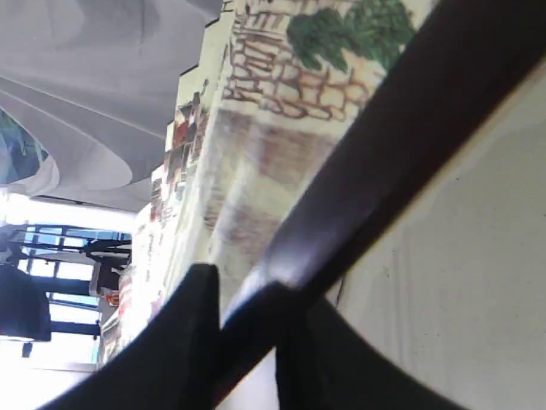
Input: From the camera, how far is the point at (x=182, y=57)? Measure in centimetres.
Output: 174.2
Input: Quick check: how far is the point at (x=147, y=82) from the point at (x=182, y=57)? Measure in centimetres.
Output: 21.0
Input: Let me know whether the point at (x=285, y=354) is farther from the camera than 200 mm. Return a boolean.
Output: False
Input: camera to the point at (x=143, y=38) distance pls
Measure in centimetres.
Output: 165.8
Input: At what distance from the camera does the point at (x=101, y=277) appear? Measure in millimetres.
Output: 3355
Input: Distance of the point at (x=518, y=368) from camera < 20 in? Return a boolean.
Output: True
